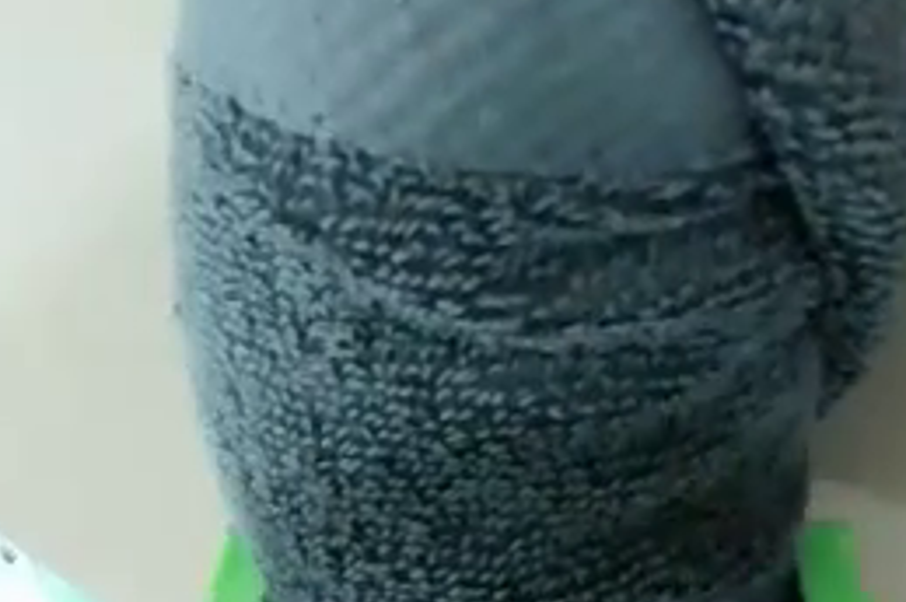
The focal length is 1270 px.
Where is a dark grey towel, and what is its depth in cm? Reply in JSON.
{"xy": [515, 414], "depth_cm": 10.1}
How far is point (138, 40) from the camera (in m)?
0.224
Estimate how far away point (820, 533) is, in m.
0.133
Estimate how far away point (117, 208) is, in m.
0.244
